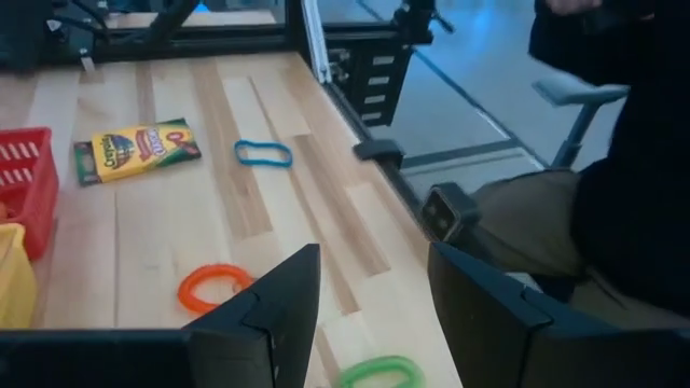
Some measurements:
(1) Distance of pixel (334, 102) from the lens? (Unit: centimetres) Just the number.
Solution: 50.4
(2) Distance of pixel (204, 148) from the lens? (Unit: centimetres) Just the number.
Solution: 40.0
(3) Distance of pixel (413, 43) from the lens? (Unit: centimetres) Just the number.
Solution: 68.0
